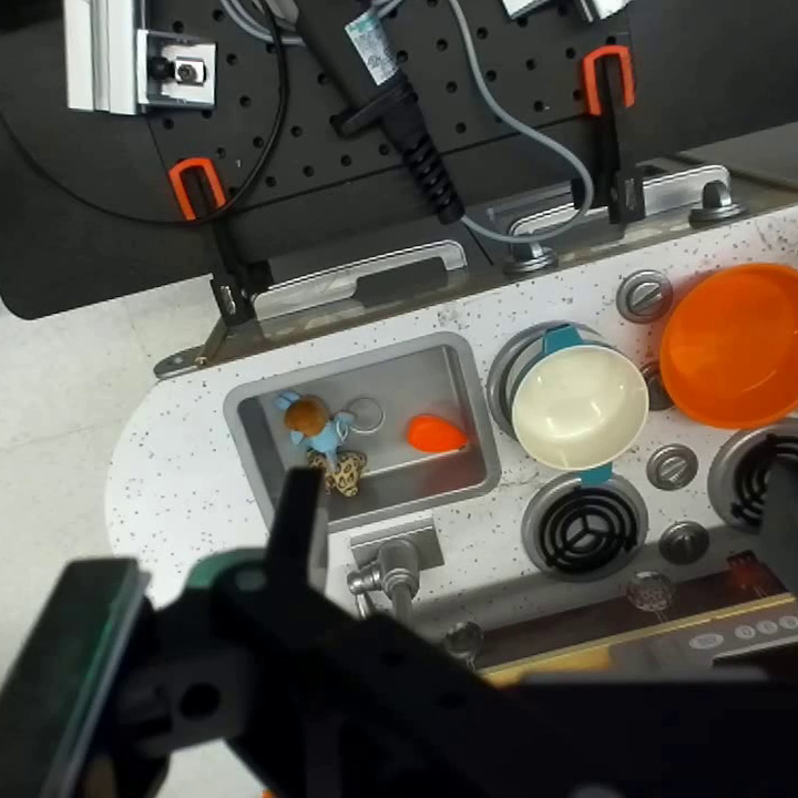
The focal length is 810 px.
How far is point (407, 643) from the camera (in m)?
0.093
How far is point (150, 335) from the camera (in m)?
1.432
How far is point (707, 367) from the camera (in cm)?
77.1
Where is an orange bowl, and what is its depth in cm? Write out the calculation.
Pixel: (750, 334)
Endpoints: (748, 265), (748, 427)
Size in pixels = 427 - 265 = 162 px
Physical size ≈ 15.7 cm
Distance from the camera = focal length · physical size / size in pixels = 810 · 15.7 / 162 = 78.5 cm
